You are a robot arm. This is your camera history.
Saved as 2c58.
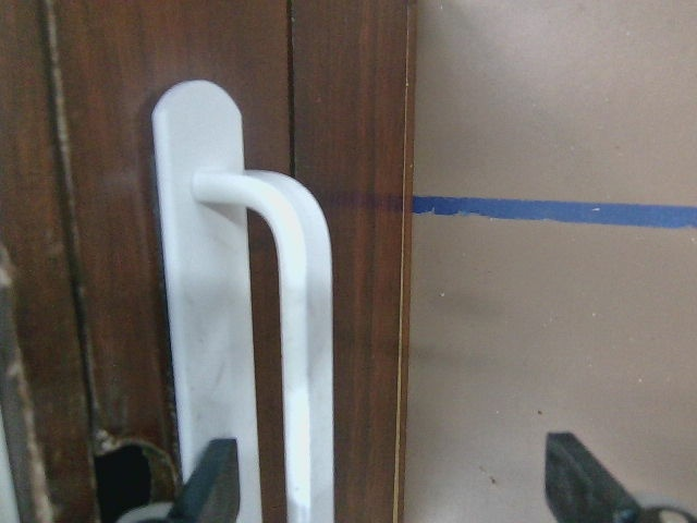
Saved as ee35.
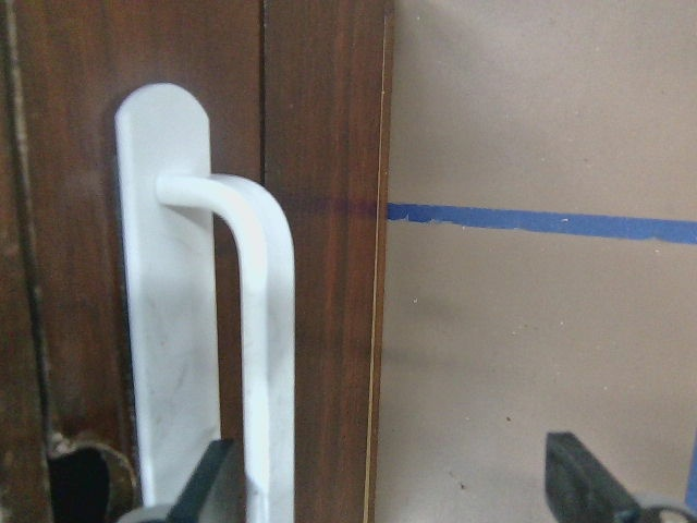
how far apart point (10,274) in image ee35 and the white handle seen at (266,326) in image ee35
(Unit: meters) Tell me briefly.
I get 0.052 meters.

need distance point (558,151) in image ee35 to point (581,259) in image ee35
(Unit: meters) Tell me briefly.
Looks like 0.052 meters.

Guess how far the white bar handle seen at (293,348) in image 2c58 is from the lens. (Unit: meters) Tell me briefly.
Maybe 0.119 meters.

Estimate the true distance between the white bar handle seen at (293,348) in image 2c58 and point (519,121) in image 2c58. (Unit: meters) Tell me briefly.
roughly 0.174 meters

